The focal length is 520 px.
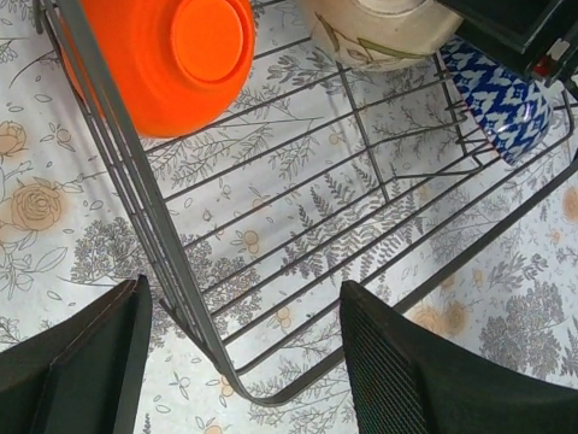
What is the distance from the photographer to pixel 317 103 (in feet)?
1.32

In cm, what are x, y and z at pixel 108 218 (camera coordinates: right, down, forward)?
(-10.8, 0.1, 30.3)

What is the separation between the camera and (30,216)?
277 mm

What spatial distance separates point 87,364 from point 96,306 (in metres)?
0.03

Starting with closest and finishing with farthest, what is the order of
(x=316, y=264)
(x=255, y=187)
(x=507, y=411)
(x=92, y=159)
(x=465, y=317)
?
(x=507, y=411), (x=92, y=159), (x=255, y=187), (x=316, y=264), (x=465, y=317)

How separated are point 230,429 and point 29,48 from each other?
268mm

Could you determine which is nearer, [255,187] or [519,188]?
[255,187]

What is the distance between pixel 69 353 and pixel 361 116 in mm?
371

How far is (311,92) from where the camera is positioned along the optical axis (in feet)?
1.31

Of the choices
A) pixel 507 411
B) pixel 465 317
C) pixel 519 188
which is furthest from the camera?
pixel 519 188

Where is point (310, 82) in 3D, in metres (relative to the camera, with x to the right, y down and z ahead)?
(0.015, -0.102, 0.398)

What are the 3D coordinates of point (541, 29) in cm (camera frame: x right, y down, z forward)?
(12.2, -9.1, 26.1)

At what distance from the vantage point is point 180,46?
24.4cm

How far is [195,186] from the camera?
335 mm

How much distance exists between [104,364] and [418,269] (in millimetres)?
390

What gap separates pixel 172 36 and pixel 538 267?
0.48 m

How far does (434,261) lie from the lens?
18.59 inches

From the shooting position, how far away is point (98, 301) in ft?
0.39

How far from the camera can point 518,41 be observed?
0.852 feet

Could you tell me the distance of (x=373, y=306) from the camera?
0.12 metres

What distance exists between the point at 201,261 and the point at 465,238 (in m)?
0.28

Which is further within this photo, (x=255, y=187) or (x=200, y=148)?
(x=255, y=187)

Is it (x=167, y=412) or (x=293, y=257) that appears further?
(x=293, y=257)
